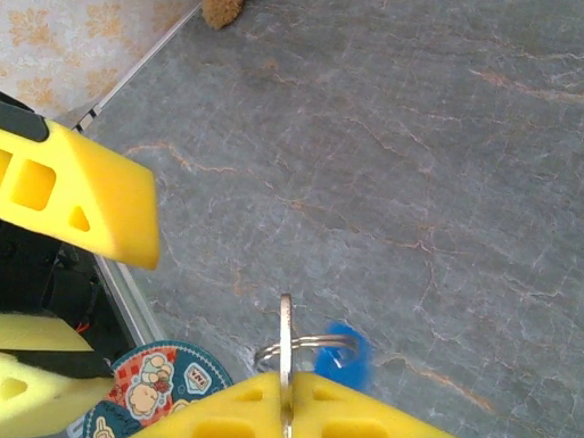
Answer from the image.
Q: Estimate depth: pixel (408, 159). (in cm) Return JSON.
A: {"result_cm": 40.1}
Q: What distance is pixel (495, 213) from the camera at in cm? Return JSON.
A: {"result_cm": 35.4}
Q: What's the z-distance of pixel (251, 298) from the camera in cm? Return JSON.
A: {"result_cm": 42.1}
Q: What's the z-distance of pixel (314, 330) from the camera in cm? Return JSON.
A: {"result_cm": 38.5}
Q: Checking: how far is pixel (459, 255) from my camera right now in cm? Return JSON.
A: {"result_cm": 35.5}
